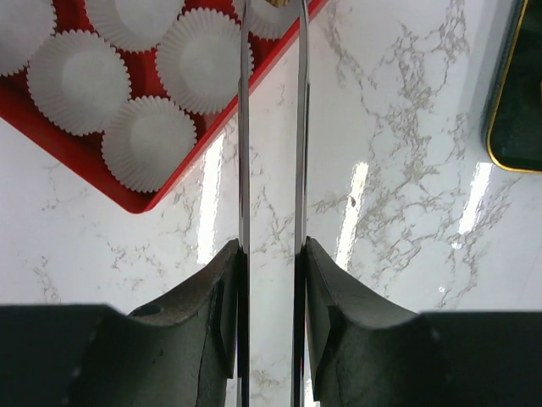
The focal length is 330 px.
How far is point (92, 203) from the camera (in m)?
0.31
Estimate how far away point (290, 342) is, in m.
0.36
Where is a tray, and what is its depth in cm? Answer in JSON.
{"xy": [80, 153], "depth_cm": 26.3}
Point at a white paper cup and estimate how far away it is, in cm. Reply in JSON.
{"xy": [198, 55], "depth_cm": 26.0}
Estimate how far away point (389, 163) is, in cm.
30.7
